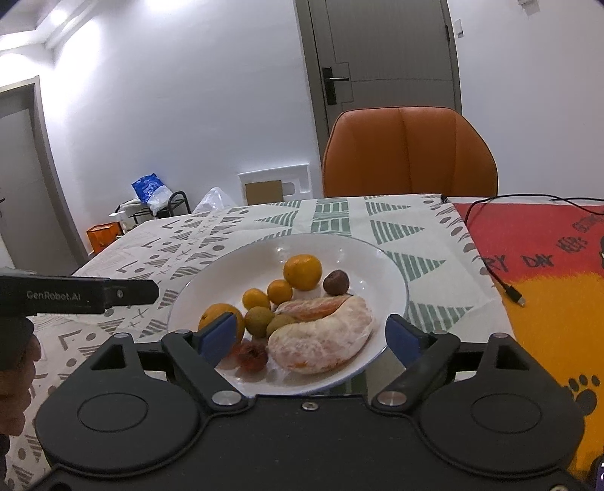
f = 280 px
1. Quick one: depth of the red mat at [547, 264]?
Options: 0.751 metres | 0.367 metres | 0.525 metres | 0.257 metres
0.257 metres
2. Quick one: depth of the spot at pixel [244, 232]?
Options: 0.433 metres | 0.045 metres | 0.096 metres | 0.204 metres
0.433 metres
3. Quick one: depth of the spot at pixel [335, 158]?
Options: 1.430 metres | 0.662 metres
0.662 metres
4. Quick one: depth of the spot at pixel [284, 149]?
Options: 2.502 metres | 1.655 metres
1.655 metres
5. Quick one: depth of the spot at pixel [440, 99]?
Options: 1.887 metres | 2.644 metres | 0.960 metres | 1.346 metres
1.346 metres
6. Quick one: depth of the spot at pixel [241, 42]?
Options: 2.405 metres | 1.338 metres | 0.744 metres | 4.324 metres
1.338 metres
